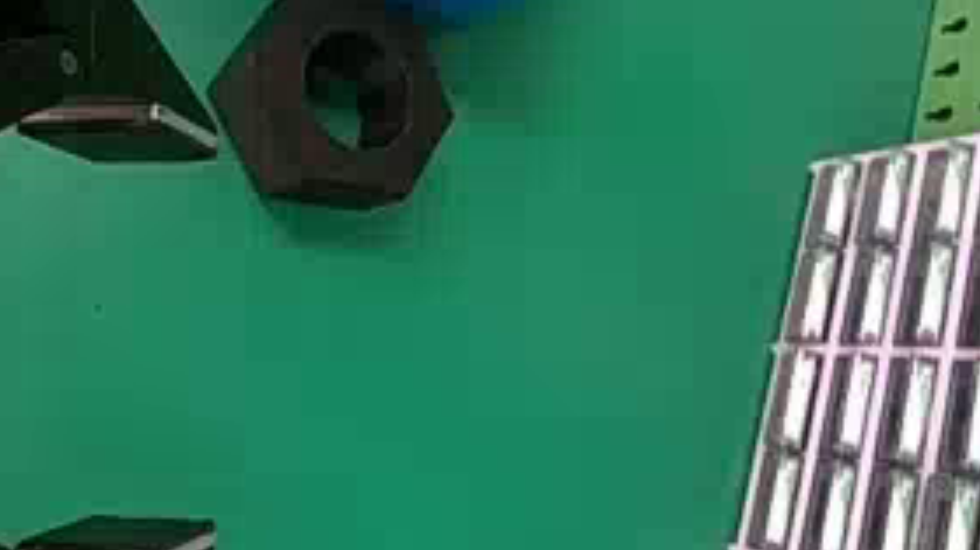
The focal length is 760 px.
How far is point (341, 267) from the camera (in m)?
0.37
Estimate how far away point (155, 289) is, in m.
0.31
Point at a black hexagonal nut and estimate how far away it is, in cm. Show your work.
Position in the image: (330, 33)
Opposite edges: (276, 194), (391, 9)
Apparent size = √((391 - 276)² + (194 - 9)²) = 218 px
Real size ≈ 9.4 cm
Distance from the camera = focal length · real size / apparent size = 760 · 9.4 / 218 = 32.8 cm
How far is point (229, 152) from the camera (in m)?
0.33
